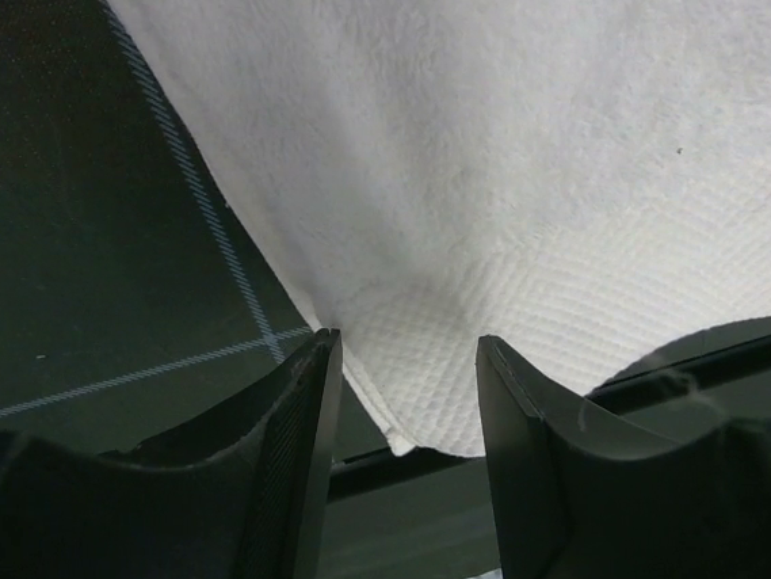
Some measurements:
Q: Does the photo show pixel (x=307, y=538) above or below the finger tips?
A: Below
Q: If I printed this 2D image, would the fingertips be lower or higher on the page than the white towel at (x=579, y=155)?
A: Lower
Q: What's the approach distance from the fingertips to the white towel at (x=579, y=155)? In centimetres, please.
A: 3
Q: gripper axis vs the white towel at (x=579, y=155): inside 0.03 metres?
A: Nope
